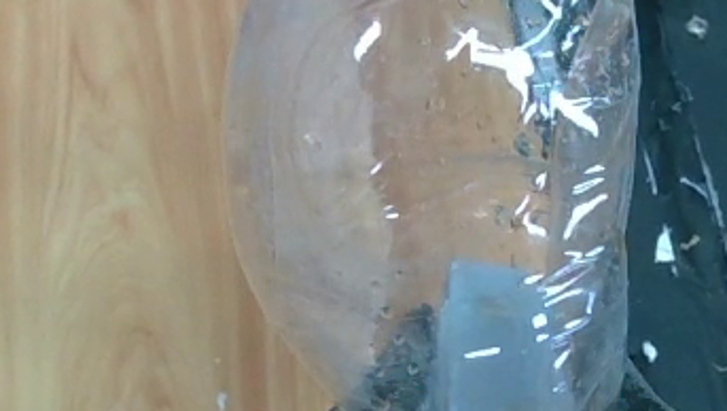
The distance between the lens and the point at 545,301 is 0.08 m.
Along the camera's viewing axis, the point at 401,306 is 0.08 m out.
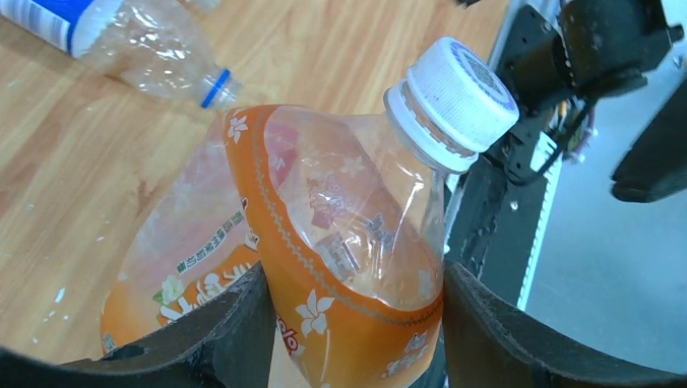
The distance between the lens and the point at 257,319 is 0.11 m.
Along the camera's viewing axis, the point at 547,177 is 0.46 m out.
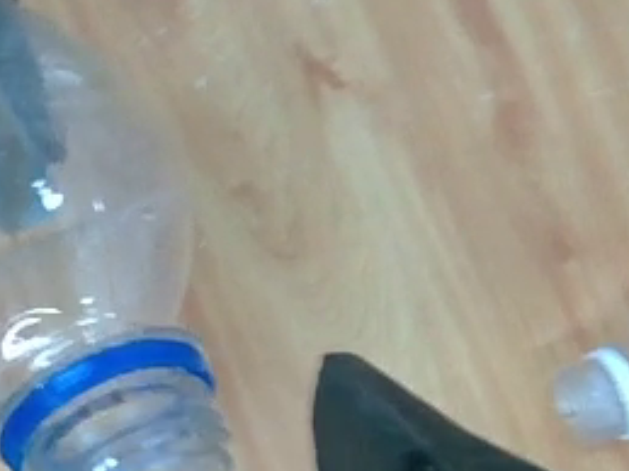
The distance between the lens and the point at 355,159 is 0.40 m.
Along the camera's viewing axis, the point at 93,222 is 0.13 m out.
